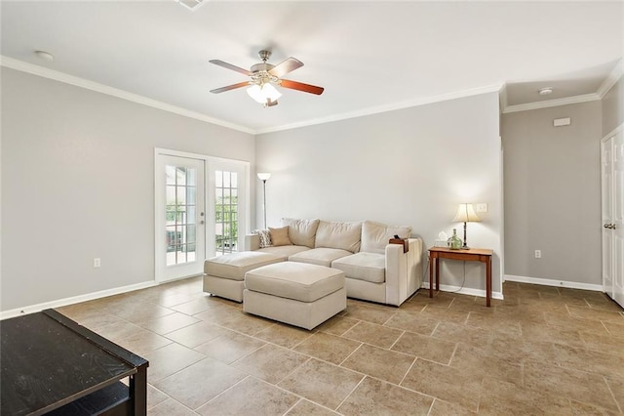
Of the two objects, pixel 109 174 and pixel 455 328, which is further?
pixel 109 174

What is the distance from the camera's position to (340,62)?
3252 millimetres

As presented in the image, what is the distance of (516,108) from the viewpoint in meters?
4.63

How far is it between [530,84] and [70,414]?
503 cm

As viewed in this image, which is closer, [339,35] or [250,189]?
[339,35]

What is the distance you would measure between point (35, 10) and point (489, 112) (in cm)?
466

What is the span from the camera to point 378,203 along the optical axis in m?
4.79

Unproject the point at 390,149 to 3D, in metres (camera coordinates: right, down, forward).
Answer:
(1.20, -0.88, 4.67)

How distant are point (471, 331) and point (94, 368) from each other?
2933 mm

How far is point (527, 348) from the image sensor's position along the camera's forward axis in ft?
8.33

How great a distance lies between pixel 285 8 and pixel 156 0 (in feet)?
3.08

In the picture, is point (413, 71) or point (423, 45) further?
point (413, 71)

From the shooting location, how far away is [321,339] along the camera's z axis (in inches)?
107

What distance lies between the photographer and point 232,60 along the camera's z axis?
320 cm

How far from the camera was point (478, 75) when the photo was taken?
3.56m

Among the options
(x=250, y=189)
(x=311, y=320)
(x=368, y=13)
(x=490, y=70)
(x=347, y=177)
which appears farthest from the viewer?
(x=250, y=189)

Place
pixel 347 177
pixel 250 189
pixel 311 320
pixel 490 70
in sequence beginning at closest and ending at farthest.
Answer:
pixel 311 320 < pixel 490 70 < pixel 347 177 < pixel 250 189

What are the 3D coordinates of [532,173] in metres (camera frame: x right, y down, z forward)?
(3.29, -0.52, 4.57)

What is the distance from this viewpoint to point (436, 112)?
4281 mm

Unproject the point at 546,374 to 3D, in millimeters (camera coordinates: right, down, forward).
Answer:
(1643, 1164, 2146)

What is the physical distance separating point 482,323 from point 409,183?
2124 millimetres

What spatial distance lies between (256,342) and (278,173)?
3.78 meters

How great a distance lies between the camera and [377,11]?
2.37m
